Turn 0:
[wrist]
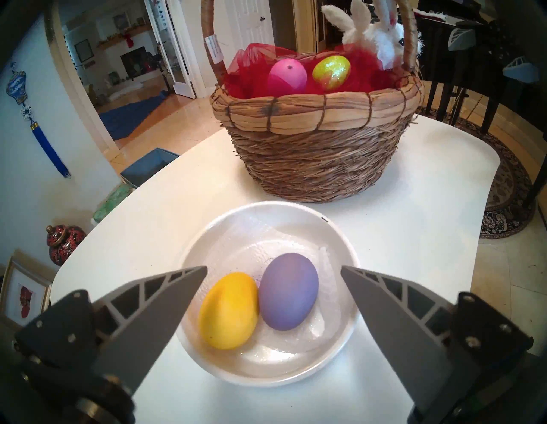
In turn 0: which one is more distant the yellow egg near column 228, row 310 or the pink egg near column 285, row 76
pink egg
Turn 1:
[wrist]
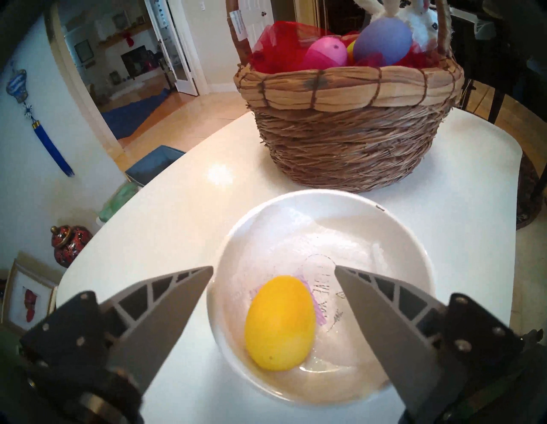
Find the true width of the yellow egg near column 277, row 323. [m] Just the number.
0.040
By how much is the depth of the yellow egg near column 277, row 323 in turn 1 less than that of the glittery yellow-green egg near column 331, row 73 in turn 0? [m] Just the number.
0.094
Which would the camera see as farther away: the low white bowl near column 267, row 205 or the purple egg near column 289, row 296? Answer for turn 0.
low white bowl
